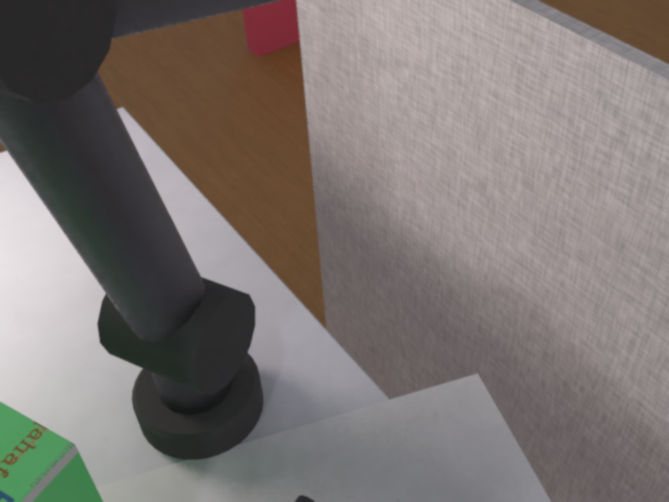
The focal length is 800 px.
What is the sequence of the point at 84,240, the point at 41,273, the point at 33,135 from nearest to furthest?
the point at 33,135
the point at 84,240
the point at 41,273

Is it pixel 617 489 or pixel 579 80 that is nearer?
pixel 579 80

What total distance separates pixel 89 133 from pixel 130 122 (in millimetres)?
635

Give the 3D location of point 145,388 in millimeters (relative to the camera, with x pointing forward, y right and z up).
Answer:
(678, -161, -117)

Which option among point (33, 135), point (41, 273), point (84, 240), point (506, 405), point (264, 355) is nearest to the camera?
point (33, 135)

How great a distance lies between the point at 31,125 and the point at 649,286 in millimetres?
607

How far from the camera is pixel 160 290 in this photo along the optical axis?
0.541 m

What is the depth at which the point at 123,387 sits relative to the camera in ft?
2.379

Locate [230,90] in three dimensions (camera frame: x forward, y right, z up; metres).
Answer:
(2.645, -0.345, 0.530)

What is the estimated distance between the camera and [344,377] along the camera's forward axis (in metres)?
0.720

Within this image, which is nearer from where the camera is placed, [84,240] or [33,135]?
[33,135]

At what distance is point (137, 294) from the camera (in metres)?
0.535

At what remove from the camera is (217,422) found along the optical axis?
64.9 cm

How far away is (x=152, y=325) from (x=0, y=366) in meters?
0.266

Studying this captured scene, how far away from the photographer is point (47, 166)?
43.3 cm

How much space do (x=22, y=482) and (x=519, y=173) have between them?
2.053 ft

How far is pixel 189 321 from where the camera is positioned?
579mm

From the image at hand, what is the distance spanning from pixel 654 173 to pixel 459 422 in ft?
0.934

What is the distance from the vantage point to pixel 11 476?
0.425 metres

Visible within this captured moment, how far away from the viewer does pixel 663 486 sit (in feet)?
2.965

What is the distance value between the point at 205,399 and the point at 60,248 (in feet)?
1.043

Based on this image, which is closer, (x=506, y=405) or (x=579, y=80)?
(x=579, y=80)

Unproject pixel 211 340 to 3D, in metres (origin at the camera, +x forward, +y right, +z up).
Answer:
(0.589, -0.090, -0.066)
